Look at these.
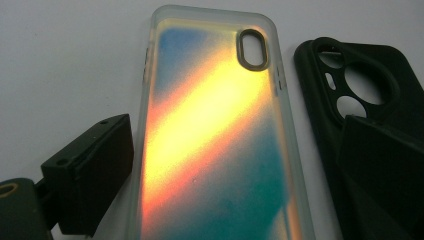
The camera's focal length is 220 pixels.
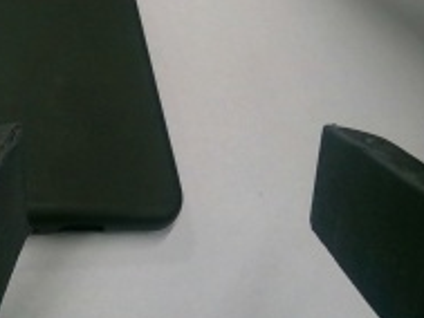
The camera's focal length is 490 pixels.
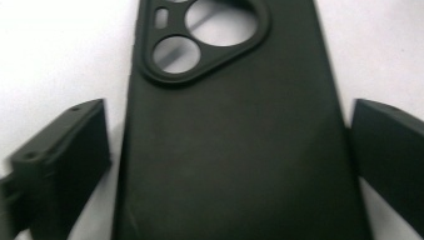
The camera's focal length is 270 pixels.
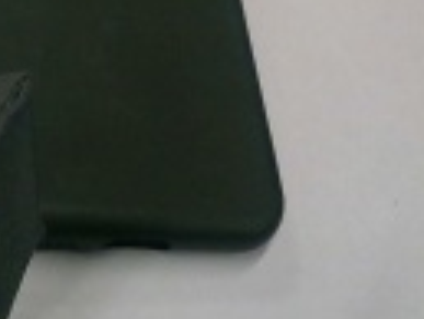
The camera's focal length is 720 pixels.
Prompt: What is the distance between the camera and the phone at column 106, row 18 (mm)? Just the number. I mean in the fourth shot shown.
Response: 174

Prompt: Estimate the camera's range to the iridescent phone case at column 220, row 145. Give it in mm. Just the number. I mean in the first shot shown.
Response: 107

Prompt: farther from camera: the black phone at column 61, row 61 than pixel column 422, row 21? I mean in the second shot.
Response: no

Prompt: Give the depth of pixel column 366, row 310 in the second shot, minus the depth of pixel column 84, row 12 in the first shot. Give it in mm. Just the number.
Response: 74

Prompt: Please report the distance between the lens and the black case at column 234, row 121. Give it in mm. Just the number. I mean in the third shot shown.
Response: 93

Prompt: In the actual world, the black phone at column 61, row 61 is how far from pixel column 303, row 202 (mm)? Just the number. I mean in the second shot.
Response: 116

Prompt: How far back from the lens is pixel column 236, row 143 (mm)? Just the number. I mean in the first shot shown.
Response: 109

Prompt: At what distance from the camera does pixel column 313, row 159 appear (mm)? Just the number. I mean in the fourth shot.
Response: 196

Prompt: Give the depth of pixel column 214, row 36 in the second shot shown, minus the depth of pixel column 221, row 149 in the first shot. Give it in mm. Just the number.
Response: 135

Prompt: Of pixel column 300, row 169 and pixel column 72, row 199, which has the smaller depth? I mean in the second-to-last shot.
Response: pixel column 72, row 199

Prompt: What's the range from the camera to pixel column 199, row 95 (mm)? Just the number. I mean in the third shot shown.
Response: 96

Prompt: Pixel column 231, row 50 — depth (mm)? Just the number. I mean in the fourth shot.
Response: 187

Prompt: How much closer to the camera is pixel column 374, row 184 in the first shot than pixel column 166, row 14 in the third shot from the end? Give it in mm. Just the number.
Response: 159

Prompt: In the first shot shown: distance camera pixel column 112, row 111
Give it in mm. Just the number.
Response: 106

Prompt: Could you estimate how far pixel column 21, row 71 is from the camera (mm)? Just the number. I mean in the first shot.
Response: 108

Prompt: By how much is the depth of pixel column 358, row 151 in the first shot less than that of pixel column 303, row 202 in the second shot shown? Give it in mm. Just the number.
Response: 135

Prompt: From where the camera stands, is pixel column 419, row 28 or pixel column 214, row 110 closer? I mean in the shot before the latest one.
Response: pixel column 214, row 110

